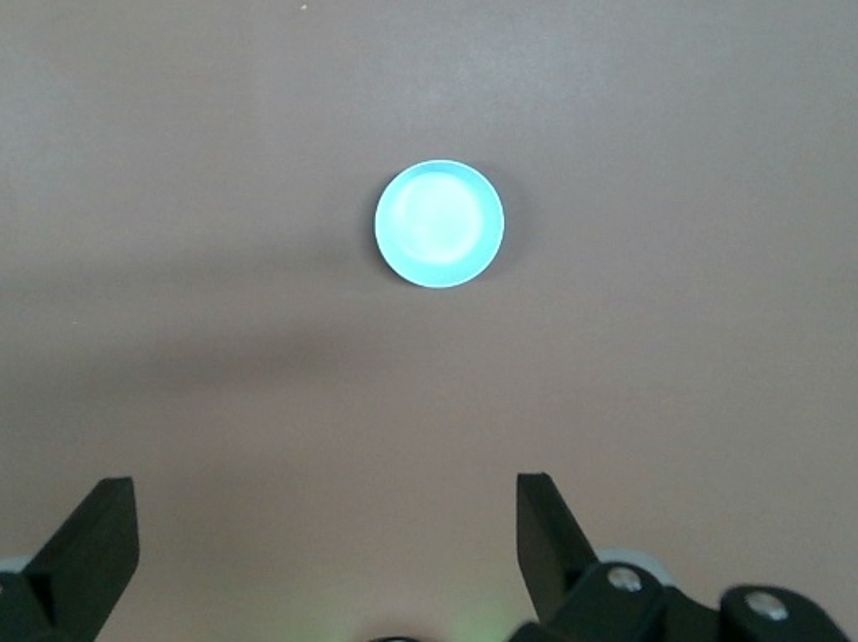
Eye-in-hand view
width of the blue bowl at (438,224)? No need to be exact.
Approximately 12 cm.
